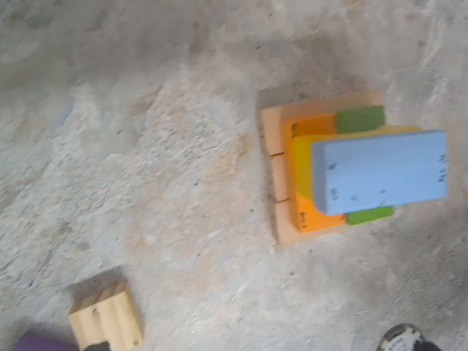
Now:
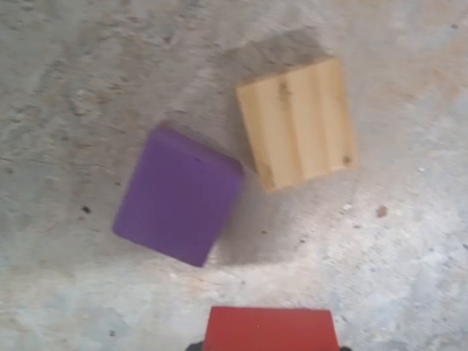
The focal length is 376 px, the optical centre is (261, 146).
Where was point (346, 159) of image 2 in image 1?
[135, 342]
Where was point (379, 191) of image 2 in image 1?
[168, 349]
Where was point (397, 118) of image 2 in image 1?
[173, 307]
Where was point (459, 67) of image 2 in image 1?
[205, 275]
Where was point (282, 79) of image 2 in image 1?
[93, 307]
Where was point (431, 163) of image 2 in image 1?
[197, 328]
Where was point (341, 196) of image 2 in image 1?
out of view
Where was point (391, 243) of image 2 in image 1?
out of view
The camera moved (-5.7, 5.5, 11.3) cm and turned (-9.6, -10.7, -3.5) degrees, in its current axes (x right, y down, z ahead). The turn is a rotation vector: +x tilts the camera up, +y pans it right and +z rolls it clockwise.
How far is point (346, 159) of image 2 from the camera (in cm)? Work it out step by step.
Match in image 1: (135, 342)
Lens distortion: small, but non-square pixels can throw off triangulation
Depth by eye: about 11.0 cm
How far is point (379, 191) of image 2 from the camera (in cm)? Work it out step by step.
Match in image 1: (168, 349)
Lens distortion: small, but non-square pixels can throw off triangulation
Depth by eye: about 12.9 cm
